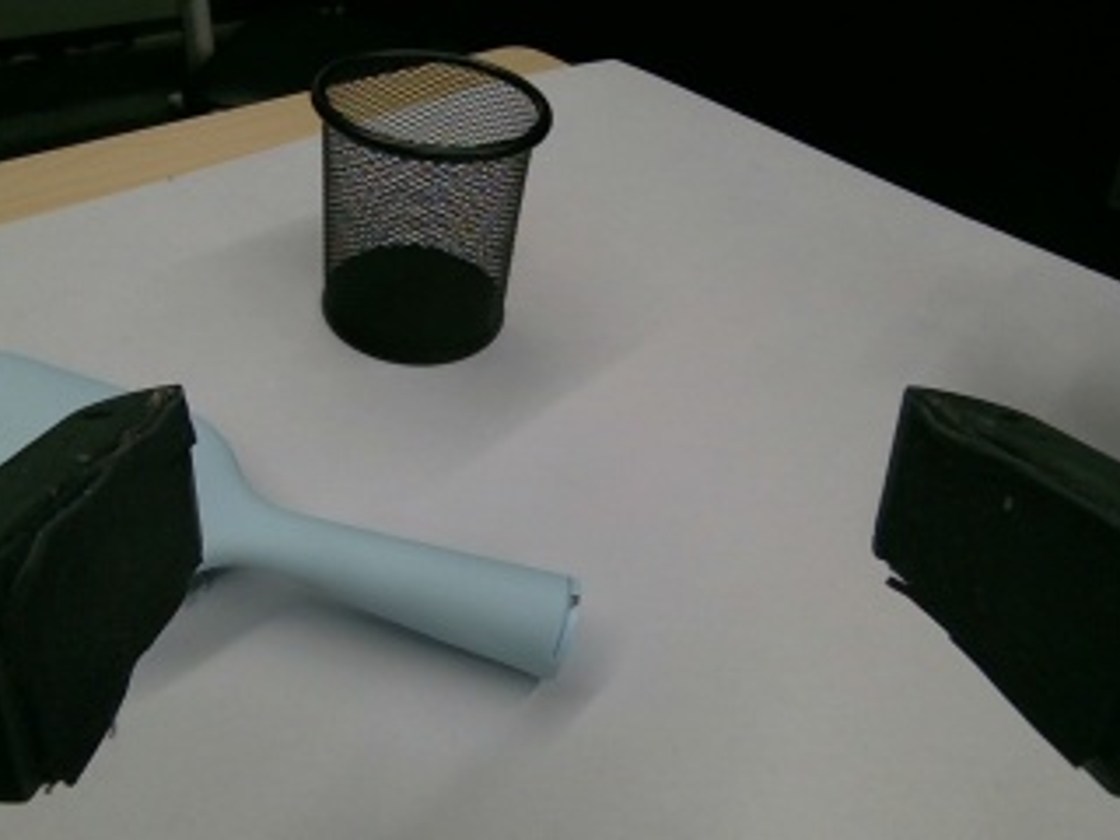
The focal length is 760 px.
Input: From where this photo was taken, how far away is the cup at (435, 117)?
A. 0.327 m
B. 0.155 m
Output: A
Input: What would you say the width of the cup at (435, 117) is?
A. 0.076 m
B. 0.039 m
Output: A
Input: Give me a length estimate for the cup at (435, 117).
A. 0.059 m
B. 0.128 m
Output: B
